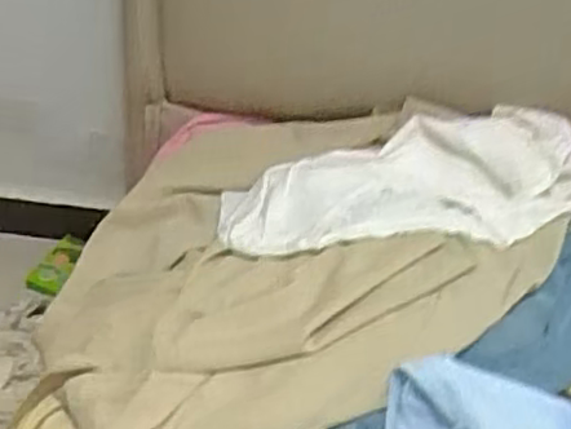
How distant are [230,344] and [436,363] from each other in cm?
18.5

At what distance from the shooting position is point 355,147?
41.19 inches

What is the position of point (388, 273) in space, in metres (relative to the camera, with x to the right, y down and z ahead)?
(0.099, 0.057, 0.840)

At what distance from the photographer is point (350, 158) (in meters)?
1.024

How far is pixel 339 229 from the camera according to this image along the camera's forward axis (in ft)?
2.956

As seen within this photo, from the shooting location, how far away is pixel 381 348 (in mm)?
775

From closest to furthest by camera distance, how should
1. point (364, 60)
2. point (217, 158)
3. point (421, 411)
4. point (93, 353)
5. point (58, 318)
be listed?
point (421, 411)
point (93, 353)
point (58, 318)
point (217, 158)
point (364, 60)

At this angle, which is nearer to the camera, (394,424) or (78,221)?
(394,424)

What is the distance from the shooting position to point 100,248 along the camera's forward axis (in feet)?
3.357

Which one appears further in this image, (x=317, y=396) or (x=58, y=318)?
(x=58, y=318)

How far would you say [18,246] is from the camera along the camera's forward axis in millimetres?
1621

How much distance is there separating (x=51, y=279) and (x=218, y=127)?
1.719ft

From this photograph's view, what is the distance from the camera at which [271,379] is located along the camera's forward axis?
2.494 ft

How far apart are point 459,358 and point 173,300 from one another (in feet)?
0.934

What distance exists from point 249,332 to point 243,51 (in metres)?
0.874

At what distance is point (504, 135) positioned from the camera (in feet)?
3.297

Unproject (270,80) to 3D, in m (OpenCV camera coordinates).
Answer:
(-0.028, -0.246, 1.604)

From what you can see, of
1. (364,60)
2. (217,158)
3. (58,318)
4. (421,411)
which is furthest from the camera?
(364,60)

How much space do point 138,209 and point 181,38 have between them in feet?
1.799

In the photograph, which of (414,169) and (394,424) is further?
(414,169)

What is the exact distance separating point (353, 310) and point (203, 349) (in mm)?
142

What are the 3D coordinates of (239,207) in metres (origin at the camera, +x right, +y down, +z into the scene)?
(-0.053, -0.008, 0.997)

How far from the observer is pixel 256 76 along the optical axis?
161.3 centimetres
